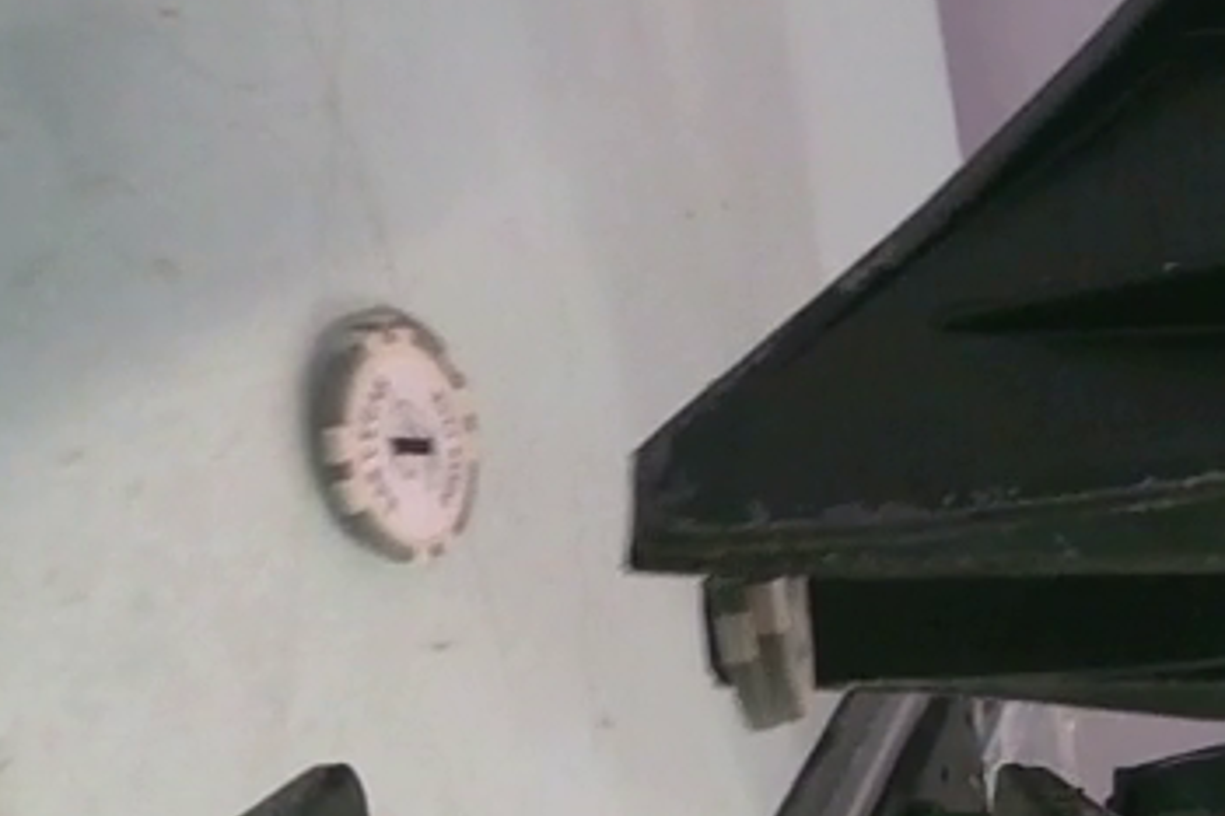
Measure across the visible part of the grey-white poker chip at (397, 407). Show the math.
True size ≈ 4.3 cm
Edges: (397, 313), (397, 558)
Apparent size = 558 − 313 = 245 px
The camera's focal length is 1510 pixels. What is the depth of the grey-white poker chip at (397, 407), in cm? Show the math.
Depth = focal length × true size / apparent size = 1510 × 4.3 / 245 = 26.5 cm
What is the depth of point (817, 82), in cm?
47.9
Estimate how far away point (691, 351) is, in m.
0.382
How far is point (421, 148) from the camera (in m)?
0.276
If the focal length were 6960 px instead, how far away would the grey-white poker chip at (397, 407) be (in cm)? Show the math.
Depth = focal length × true size / apparent size = 6960 × 4.3 / 245 = 122.2 cm
